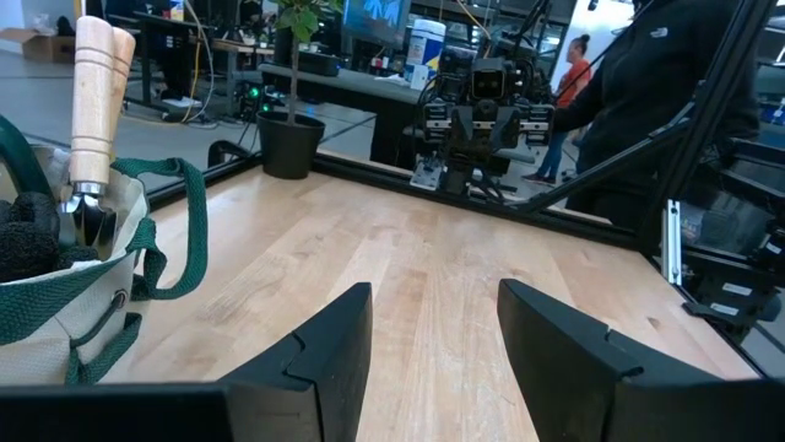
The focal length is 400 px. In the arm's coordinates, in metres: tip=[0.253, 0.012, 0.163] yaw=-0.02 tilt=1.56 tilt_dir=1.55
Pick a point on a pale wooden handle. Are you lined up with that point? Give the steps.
Pale wooden handle: pixel (93, 59)
Going straight down, the gripper lands: below the image
Offset right in the image ≈ -0.186 m
Offset up in the image ≈ 0.134 m
Image right, in the arm's axes = (cos(yaw), sin(yaw)) = (cos(-0.02), sin(-0.02)) = (1.000, -0.020)
Image up, in the arm's axes = (-sin(yaw), cos(yaw)) = (0.020, 1.000)
Move = offset right × image right + offset up × image up = -0.186 × (1.000, -0.020) + 0.134 × (0.020, 1.000) = (-0.183, 0.138) m
Goal = tip + move = (0.253, 0.012) + (-0.183, 0.138) = (0.070, 0.150) m
Distance to move = √((-0.183)² + 0.138²) = 0.229 m
Lined up (within 0.02 m)? 0.229 ≥ 0.02, so no
